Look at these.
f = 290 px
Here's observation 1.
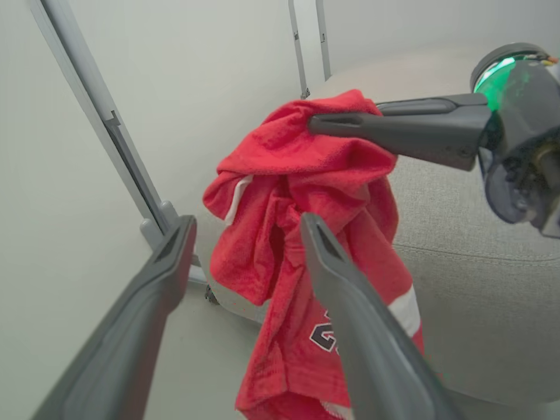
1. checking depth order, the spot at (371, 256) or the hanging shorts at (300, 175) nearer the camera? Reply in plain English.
Of the hanging shorts at (300, 175) and the spot at (371, 256), the one nearer the lens is the hanging shorts at (300, 175).
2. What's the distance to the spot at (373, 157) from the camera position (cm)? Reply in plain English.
From where the picture was taken, the spot at (373, 157) is about 15.0 cm away.
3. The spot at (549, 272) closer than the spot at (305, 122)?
nope
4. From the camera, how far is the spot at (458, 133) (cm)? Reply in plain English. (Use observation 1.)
From where the picture was taken, the spot at (458, 133) is about 12.8 cm away.
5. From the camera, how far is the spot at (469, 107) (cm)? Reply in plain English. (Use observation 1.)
By my estimate, the spot at (469, 107) is 13.4 cm from the camera.
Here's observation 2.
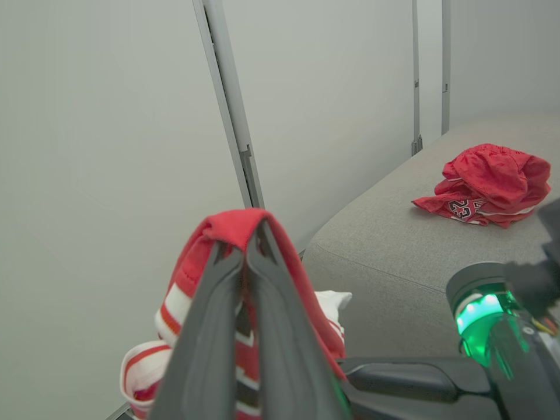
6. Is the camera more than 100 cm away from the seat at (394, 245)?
nope
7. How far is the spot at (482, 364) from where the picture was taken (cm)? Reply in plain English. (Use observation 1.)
By my estimate, the spot at (482, 364) is 34.2 cm from the camera.
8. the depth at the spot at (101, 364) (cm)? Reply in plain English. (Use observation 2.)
Along the camera's viewing axis, the spot at (101, 364) is 56.5 cm out.
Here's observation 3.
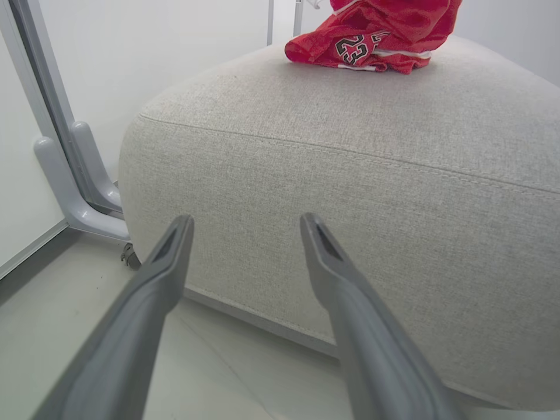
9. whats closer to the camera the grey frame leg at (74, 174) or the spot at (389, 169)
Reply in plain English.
Between the grey frame leg at (74, 174) and the spot at (389, 169), the lens is nearest to the spot at (389, 169).
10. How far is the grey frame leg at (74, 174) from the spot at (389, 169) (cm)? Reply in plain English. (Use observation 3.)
The grey frame leg at (74, 174) and the spot at (389, 169) sit about 58.9 cm from each other.
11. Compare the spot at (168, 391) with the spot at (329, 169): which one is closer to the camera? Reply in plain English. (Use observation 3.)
Between the spot at (168, 391) and the spot at (329, 169), the one that comes first in depth is the spot at (329, 169).
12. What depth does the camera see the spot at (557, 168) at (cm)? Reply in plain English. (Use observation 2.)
The distance between the camera and the spot at (557, 168) comes out to 59.2 cm.
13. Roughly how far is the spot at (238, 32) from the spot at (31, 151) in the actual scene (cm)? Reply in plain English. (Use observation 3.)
The 3D distance between the spot at (238, 32) and the spot at (31, 151) comes to 86.7 cm.
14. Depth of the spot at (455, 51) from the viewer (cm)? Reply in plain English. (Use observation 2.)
The distance between the lens and the spot at (455, 51) is 124.9 cm.
